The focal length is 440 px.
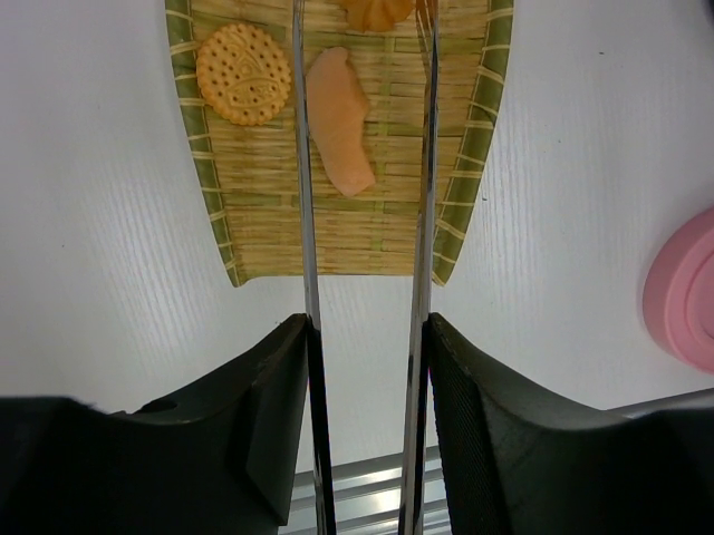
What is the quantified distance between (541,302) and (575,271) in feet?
0.10

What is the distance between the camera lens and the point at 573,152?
27.1 centimetres

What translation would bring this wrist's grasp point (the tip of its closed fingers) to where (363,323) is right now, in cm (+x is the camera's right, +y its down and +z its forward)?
(-0.1, 1.8, 14.4)

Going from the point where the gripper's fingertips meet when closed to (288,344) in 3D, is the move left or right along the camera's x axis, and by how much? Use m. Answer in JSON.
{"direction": "left", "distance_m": 0.020}

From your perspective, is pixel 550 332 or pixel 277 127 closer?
pixel 277 127

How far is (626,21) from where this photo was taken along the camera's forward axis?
0.826ft

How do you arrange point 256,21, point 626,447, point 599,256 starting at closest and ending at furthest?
point 626,447 → point 256,21 → point 599,256

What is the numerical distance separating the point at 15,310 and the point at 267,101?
0.688ft

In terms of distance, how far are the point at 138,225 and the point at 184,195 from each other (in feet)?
0.11

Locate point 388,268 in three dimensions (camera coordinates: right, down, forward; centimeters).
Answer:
(1.5, 0.0, 25.6)

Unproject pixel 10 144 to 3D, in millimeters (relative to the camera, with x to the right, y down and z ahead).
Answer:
(-200, -71, 245)

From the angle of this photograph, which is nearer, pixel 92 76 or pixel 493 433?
pixel 493 433

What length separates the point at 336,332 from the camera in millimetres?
294

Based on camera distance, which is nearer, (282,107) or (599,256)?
(282,107)

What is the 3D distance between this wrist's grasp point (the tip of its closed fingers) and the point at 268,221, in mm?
119

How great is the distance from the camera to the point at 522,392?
0.08m

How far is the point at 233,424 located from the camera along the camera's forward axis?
69 millimetres

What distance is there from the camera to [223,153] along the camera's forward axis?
0.754 ft

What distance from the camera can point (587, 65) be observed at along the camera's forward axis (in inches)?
10.12

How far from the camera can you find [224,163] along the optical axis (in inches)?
9.09

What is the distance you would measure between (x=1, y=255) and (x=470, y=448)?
30.1cm

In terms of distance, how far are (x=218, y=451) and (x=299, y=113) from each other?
0.20 m

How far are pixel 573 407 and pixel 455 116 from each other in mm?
194

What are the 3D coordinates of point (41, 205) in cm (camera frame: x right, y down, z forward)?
(-19.0, -3.7, 25.6)

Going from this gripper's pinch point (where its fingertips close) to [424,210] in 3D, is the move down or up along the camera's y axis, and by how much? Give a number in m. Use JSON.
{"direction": "up", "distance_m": 0.052}

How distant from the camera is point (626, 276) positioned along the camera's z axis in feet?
0.98

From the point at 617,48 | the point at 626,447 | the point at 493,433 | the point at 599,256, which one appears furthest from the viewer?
the point at 599,256
